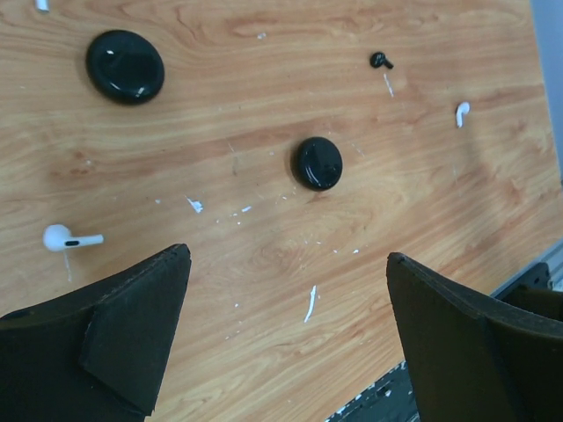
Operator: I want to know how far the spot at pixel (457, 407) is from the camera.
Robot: 8.5cm.
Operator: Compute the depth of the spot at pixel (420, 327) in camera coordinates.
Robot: 10.9cm.
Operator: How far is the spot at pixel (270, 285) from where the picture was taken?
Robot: 29.5cm.
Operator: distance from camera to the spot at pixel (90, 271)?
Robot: 22.6cm.
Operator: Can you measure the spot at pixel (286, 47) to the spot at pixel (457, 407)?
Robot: 30.4cm.
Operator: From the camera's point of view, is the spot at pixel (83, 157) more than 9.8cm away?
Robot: Yes.
